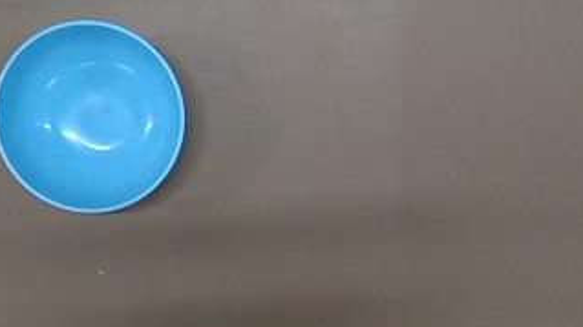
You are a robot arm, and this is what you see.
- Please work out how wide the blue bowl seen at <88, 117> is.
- Looks like 13.5 cm.
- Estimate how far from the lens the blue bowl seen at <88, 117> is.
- Roughly 52.9 cm from the viewpoint.
